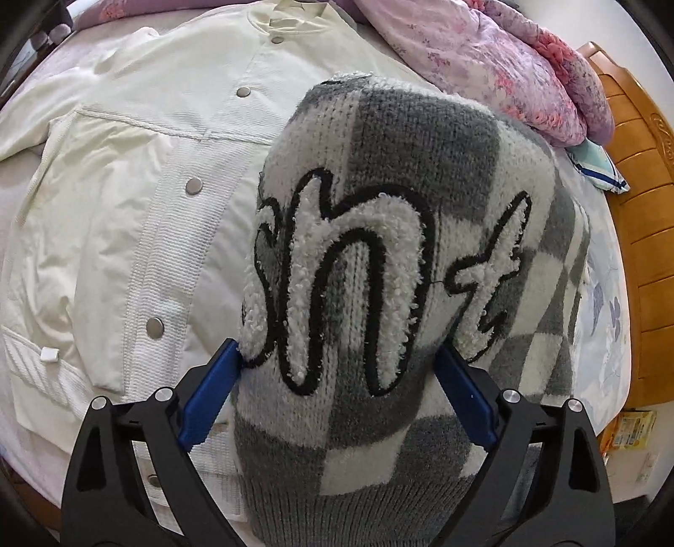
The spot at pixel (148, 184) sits 6.8 in from the camera.
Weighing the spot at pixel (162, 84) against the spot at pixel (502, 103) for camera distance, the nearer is the spot at pixel (162, 84).
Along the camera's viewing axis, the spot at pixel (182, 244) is 6.9 in out.
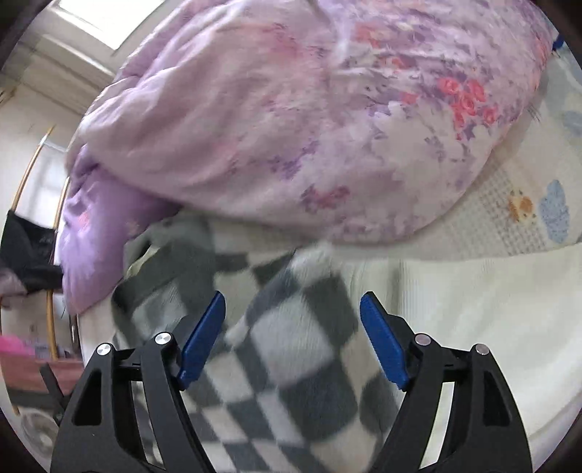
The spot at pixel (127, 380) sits 2.4 in from the camera.
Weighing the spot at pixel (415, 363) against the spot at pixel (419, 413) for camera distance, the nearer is the spot at pixel (419, 413).
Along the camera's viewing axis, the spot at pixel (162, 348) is 2.6 in out.
